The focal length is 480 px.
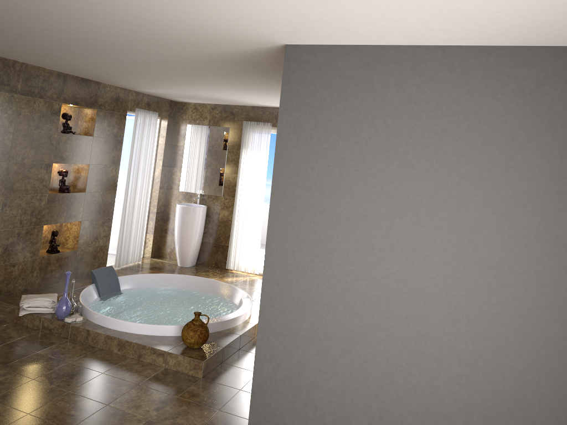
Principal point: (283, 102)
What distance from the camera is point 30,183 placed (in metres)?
5.31

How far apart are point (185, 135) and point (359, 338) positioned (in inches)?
216

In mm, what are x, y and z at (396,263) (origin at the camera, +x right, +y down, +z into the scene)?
(647, 922, 2736)

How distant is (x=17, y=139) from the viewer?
5.14 meters

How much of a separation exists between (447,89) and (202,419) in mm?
2643

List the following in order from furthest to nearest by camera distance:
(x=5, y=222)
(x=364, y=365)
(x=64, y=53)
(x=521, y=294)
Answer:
1. (x=5, y=222)
2. (x=64, y=53)
3. (x=364, y=365)
4. (x=521, y=294)

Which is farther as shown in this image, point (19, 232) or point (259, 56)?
point (19, 232)

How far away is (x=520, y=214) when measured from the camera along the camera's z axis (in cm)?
255

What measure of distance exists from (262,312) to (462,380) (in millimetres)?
1175

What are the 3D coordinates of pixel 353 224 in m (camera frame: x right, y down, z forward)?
(0.42, 0.73, 2.85)

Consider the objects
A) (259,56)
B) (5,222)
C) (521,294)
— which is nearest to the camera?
(521,294)

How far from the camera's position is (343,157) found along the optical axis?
9.62 feet

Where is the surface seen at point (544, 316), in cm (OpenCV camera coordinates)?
(134, 110, 245)

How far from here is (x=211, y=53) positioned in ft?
12.2

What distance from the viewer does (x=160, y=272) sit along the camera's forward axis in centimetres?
621

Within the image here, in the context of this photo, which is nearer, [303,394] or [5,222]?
[303,394]

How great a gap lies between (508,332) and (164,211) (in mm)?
6081

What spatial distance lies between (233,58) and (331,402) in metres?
2.43

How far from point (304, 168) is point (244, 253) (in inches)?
178

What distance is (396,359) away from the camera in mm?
2667

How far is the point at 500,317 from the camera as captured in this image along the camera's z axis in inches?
99.1

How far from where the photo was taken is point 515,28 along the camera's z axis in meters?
2.37

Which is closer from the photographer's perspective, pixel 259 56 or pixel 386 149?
pixel 386 149
